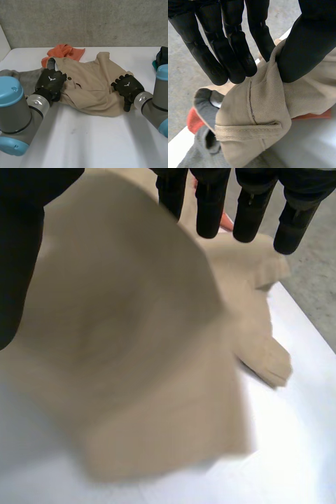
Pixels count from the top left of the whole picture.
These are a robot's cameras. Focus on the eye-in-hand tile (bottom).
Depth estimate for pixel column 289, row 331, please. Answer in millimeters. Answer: about 426mm
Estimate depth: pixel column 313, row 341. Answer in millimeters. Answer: about 483mm
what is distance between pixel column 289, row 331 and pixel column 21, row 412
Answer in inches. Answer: about 15in
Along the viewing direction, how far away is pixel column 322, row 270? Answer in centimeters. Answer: about 55cm
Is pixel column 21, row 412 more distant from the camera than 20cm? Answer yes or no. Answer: no
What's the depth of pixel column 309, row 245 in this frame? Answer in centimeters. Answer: about 56cm
